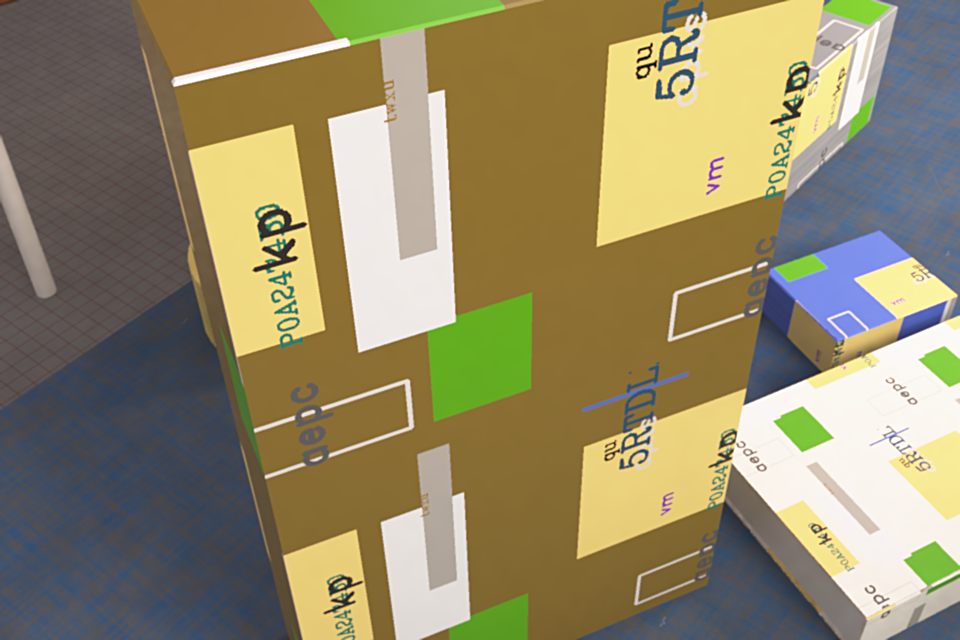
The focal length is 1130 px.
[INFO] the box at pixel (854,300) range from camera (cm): 63.7
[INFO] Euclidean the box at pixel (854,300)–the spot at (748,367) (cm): 23.0
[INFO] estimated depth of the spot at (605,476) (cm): 44.2
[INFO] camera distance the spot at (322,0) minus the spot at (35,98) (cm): -171.7
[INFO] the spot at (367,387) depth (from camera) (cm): 35.5
